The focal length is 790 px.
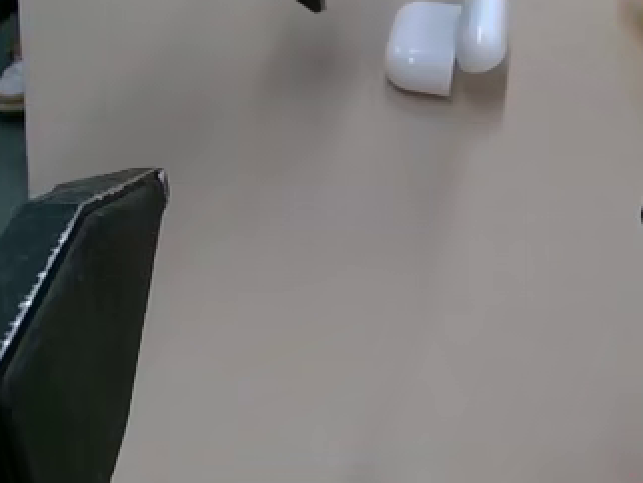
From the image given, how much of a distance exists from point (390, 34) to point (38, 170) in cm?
16.6

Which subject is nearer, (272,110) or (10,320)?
(10,320)

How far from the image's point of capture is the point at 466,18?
323mm

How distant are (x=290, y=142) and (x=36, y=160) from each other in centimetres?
10.1

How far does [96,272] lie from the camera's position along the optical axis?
7.5 cm

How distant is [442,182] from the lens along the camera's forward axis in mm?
308

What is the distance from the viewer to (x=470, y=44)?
0.318 metres

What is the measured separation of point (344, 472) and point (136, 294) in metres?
0.160

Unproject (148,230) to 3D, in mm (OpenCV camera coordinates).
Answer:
(-21, -2, 97)

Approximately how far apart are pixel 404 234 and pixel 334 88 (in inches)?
3.28

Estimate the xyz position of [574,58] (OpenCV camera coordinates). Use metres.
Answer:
(0.116, -0.084, 0.349)

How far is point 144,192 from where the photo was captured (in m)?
0.094

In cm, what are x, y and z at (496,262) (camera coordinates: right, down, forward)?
(6.3, 0.7, 28.4)

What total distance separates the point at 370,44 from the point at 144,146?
0.113 meters

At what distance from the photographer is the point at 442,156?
31.6cm

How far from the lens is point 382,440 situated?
243 mm

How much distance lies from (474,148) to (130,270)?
248mm

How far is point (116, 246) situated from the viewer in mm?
82

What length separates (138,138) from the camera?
321mm
